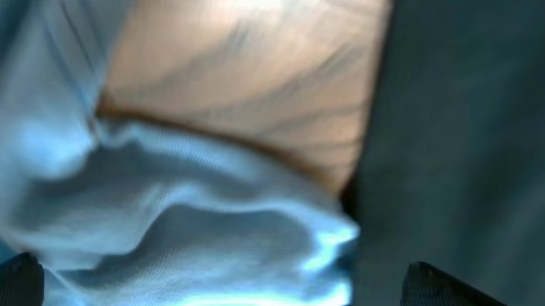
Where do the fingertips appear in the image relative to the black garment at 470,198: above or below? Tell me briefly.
In the image, the fingertips are below the black garment at 470,198.
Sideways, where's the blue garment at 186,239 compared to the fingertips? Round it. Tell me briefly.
Close to 0.01 m left.
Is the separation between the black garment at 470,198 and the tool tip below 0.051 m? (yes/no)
no
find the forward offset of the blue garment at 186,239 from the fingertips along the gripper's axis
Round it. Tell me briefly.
Roughly 0.02 m ahead of the tips.
